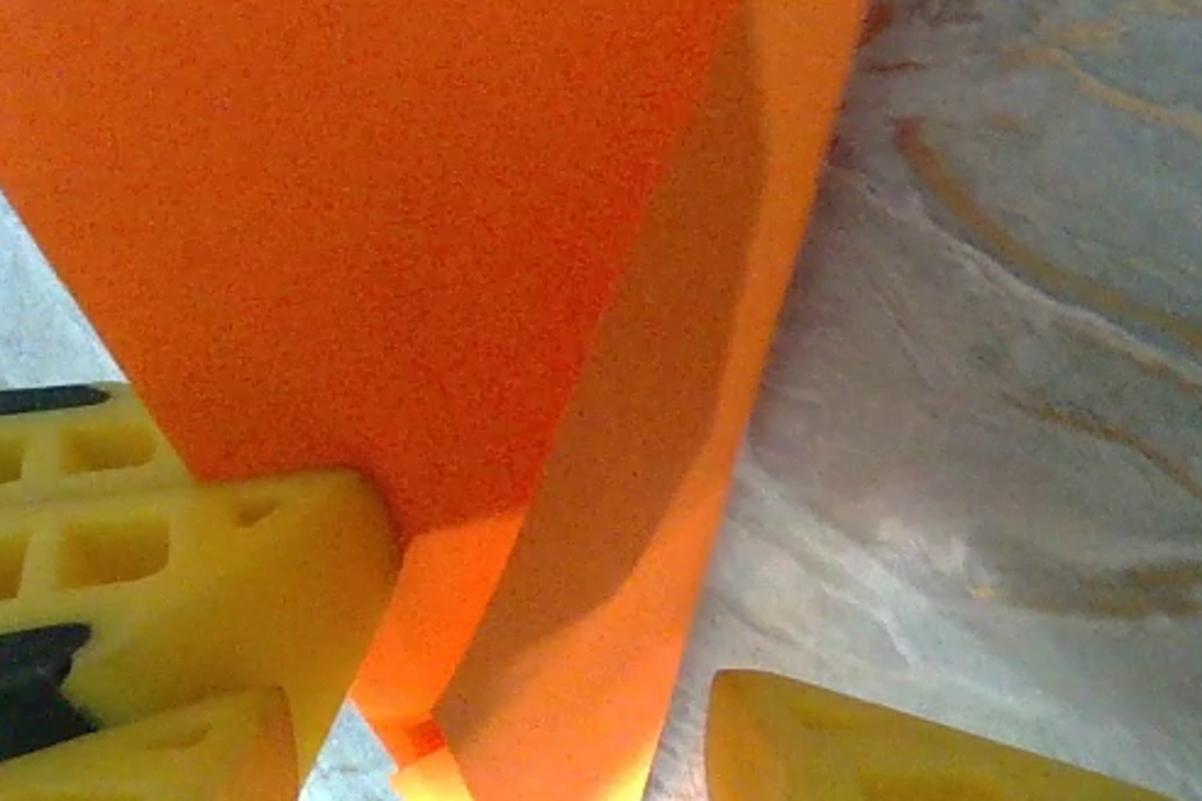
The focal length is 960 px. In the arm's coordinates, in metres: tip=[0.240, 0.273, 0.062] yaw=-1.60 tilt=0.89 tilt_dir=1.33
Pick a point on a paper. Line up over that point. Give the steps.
Paper: pixel (438, 194)
Spot straight below the gripper: (777, 569)
Offset right in the picture ~ -0.012 m
Offset up in the picture ~ 0.051 m
Picture right, in the arm's axes = (cos(yaw), sin(yaw)) = (cos(-1.60), sin(-1.60)) = (-0.029, -1.000)
Picture up, in the arm's axes = (-sin(yaw), cos(yaw)) = (1.000, -0.029)
Move = offset right * picture right + offset up * picture up = -0.012 * (-0.029, -1.000) + 0.051 * (1.000, -0.029) = (0.051, 0.011) m
Goal = tip + move = (0.240, 0.273) + (0.051, 0.011) = (0.291, 0.284) m
Length of the move = sqrt(0.051**2 + 0.011**2) = 0.052 m
Lined up already (within 0.02 m)? 0.052 >= 0.02, so no
